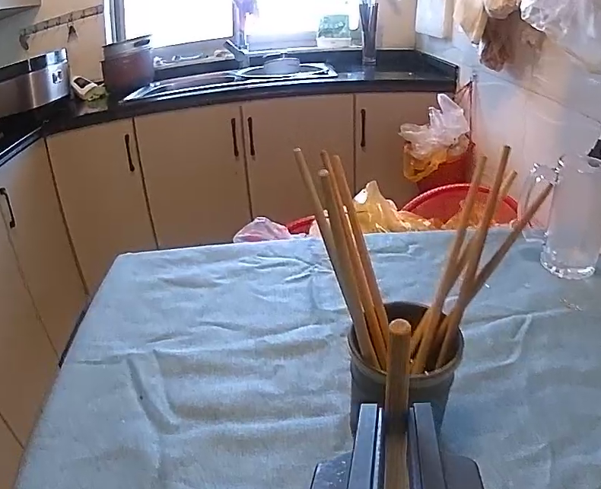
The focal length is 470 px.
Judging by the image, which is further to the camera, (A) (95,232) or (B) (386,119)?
(A) (95,232)

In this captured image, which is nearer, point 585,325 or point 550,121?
point 585,325

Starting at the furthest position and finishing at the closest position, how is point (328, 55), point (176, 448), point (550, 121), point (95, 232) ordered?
point (328, 55) → point (95, 232) → point (550, 121) → point (176, 448)

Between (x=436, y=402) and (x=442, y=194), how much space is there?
82.5 centimetres

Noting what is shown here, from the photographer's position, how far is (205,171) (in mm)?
1562

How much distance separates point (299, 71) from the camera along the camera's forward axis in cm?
160.3

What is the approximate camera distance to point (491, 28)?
0.986 metres

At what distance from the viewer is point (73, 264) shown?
5.492 ft

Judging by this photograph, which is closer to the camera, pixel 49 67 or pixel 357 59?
pixel 49 67

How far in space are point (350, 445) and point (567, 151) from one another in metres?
0.778

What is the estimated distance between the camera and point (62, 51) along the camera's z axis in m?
1.481

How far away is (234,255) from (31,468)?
380mm

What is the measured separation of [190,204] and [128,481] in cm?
135.1

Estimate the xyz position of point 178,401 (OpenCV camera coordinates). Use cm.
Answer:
(-11.7, 13.9, 40.3)

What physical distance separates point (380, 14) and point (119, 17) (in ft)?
3.802

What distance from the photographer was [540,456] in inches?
12.28

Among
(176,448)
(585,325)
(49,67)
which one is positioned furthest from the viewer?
(49,67)

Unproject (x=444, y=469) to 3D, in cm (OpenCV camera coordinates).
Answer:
(2.9, 4.6, 8.5)

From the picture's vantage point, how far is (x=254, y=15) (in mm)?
1636

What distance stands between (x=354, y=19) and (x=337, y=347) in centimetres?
179.0

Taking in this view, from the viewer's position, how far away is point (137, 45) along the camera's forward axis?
1.672 m

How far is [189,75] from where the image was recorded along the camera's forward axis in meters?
1.897

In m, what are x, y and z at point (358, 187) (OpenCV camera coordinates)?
(0.198, -0.198, 1.612)
